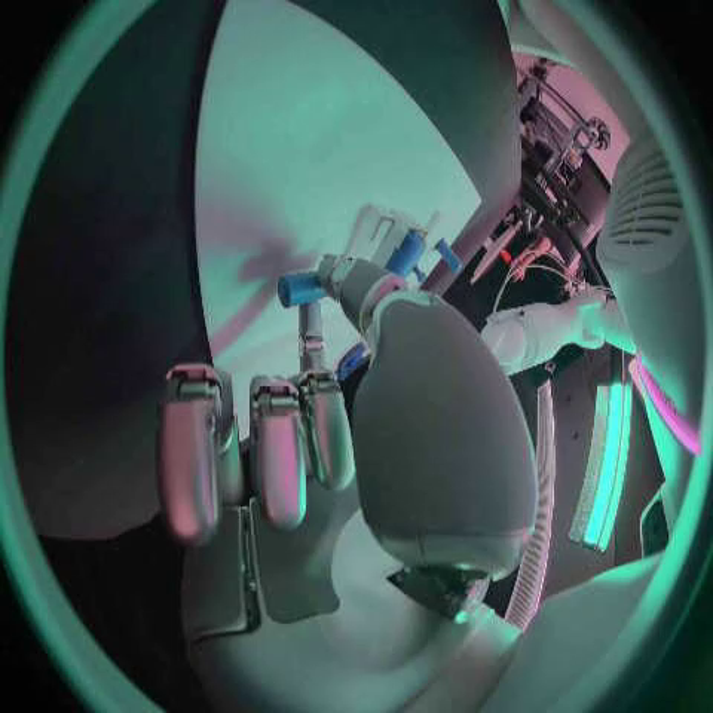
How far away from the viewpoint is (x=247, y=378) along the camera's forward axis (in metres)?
0.185

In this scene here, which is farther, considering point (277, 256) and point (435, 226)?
point (435, 226)

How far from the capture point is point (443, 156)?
13.5 cm

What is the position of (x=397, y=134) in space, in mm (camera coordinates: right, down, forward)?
(29, -113, 96)

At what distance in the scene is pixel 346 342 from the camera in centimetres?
32.2

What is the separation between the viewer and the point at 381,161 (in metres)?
0.107

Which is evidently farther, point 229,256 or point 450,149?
point 450,149

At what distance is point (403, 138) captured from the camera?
0.332 ft

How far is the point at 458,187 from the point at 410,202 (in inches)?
3.71

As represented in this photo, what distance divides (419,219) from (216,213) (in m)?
0.189

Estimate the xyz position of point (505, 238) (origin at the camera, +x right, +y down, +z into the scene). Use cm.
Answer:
(118.8, -72.7, 118.0)

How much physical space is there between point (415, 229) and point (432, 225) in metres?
0.082

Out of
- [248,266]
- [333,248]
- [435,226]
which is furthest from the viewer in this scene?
[435,226]

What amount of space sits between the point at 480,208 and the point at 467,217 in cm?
6.2

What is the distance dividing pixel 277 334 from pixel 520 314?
0.468 meters

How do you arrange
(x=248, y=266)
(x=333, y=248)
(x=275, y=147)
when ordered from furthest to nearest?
(x=333, y=248) → (x=248, y=266) → (x=275, y=147)

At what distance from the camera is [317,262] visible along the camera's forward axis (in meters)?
0.143

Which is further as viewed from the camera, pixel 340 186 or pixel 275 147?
pixel 340 186

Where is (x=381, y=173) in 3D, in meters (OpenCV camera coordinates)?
(0.020, -0.100, 0.115)

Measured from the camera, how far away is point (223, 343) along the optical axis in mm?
130

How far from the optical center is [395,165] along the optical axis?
11.6cm

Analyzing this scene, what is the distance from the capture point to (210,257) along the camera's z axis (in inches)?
3.23
